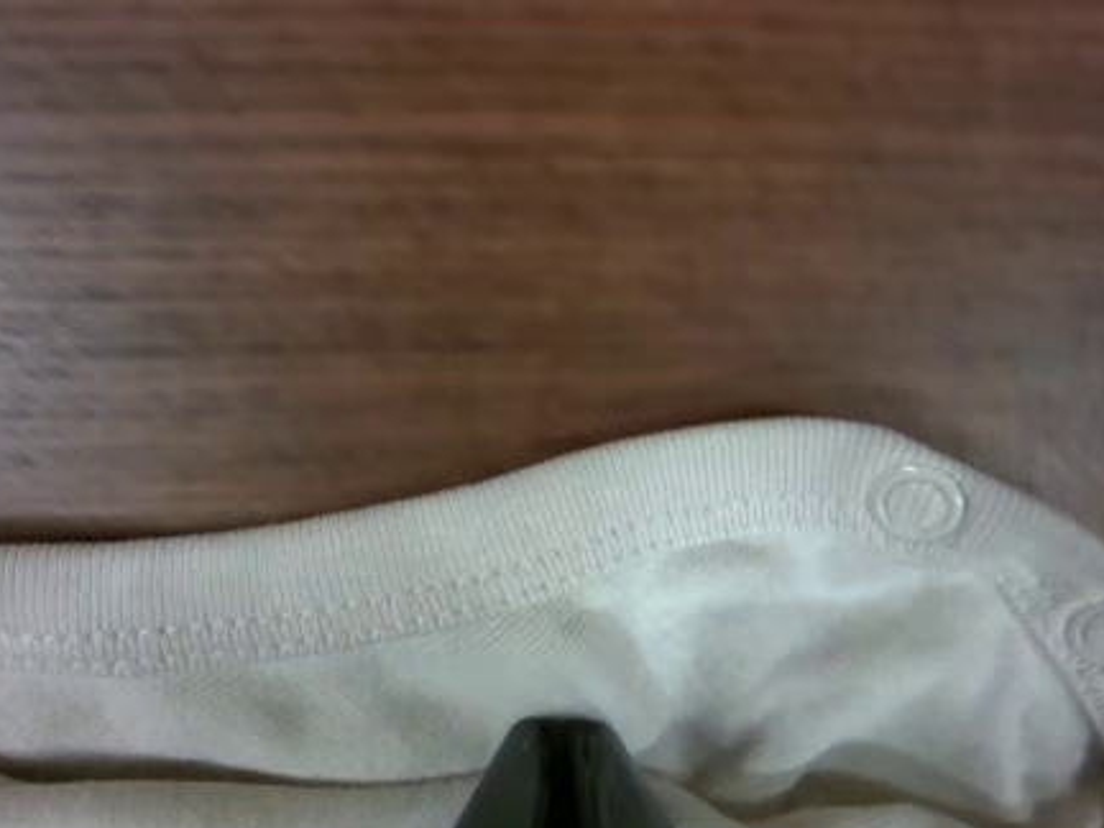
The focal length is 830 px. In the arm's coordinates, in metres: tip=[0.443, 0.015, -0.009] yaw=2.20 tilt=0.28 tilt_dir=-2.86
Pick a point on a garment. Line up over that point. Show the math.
Garment: pixel (152, 727)
Spot straight below the gripper: (573, 748)
Error right in the image ≈ -0.048 m
Error up in the image ≈ 0.004 m
Image right, in the arm's axes = (cos(yaw), sin(yaw)) = (cos(2.20), sin(2.20)) = (-0.589, 0.808)
Image up, in the arm's axes = (-sin(yaw), cos(yaw)) = (-0.808, -0.589)
Move = error right · image right + error up · image up = -0.048 · (-0.589, 0.808) + 0.004 · (-0.808, -0.589) = (0.025, -0.041) m
New position = tip + move = (0.443, 0.015) + (0.025, -0.041) = (0.468, -0.026) m
Length of the move = √(0.025² + (-0.041)²) = 0.048 m
Lined up to begin with (within 0.02 m)? 0.048 ≥ 0.02, so no
